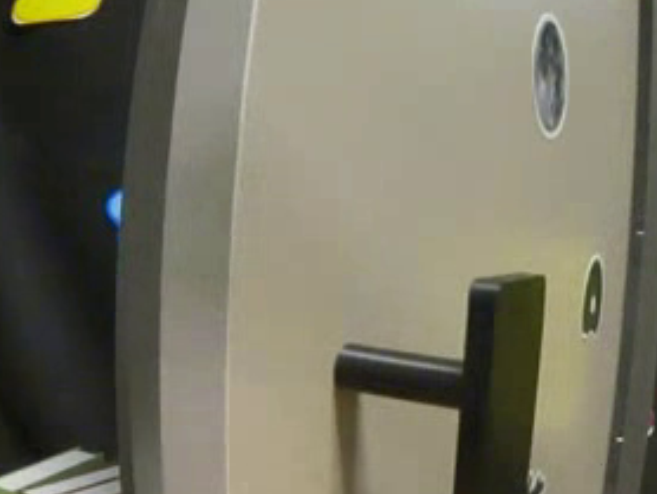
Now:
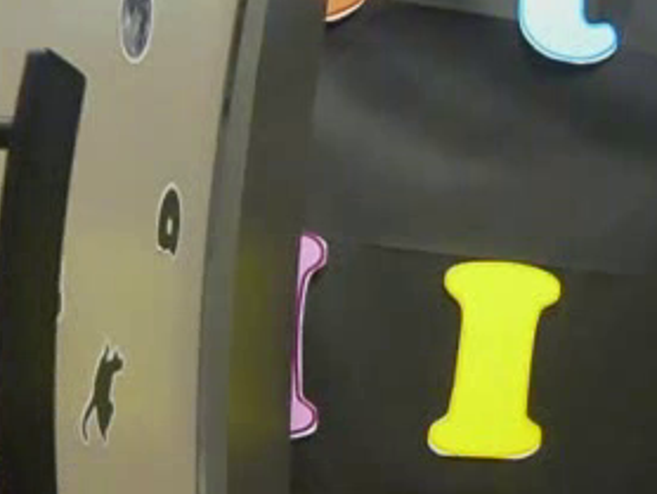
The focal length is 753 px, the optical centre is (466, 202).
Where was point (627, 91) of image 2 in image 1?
out of view
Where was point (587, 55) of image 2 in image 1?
out of view
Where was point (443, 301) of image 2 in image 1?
out of view
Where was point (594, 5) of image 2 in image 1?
out of view
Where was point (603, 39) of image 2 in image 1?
out of view
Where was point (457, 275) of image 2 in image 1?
out of view
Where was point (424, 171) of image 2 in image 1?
out of view
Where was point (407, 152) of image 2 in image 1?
out of view
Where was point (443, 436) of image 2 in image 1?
out of view
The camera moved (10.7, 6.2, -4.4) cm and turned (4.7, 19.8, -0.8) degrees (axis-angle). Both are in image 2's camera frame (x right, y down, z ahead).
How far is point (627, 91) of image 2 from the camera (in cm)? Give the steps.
In image 1: out of view, so can't triangulate
Depth by eye ~ 99.3 cm
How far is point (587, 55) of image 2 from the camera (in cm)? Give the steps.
In image 1: out of view, so can't triangulate
Depth by eye ~ 98.2 cm
